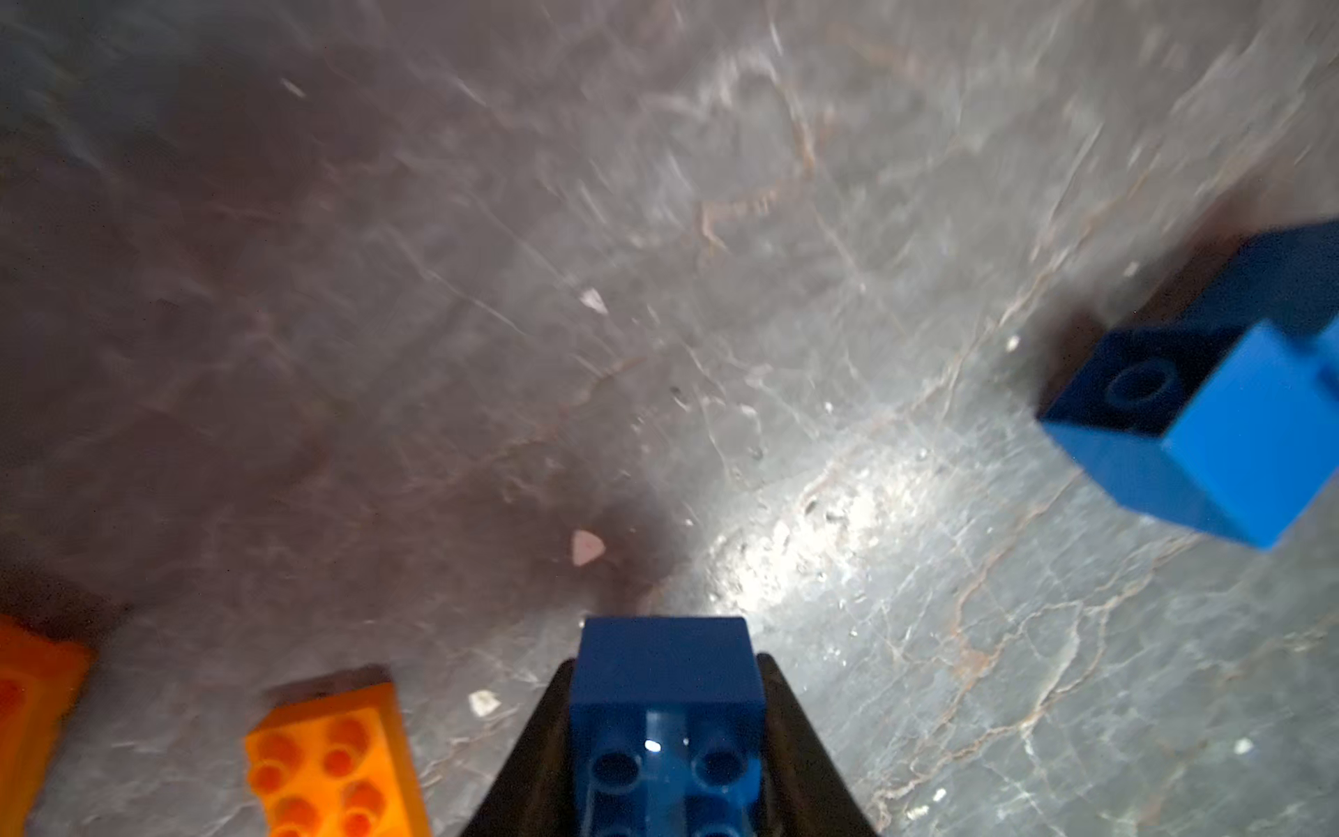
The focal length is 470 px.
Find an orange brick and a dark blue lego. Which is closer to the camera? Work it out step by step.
Orange brick: at (332, 780), depth ≈ 11.4 cm
Dark blue lego: at (667, 681), depth ≈ 7.6 cm
Comparison: 7.6 < 11.4
Answer: dark blue lego
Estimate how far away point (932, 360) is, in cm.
12.6
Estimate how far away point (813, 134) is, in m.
0.118
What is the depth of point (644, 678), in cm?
7.7
